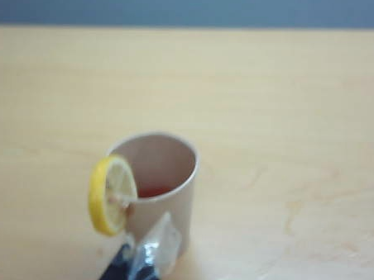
(1) Camera-to-tan paper cup at [162, 183] range, in mm?
Solution: 334 mm
(2) gap between jaw tips and the yellow lemon slice at [113, 196], in mm?
Solution: 159 mm
